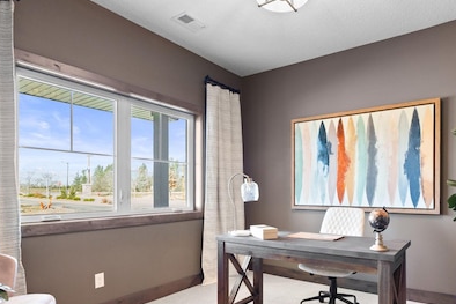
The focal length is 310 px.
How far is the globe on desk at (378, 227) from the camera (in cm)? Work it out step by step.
Edge pixels: (379, 208), (379, 251)
Actual size: about 28.3 cm
Size in pixels = 251 - 208 = 43 px
Distance from the camera = focal length * actual size / size in pixels = 310 * 28.3 / 43 = 204.0 cm
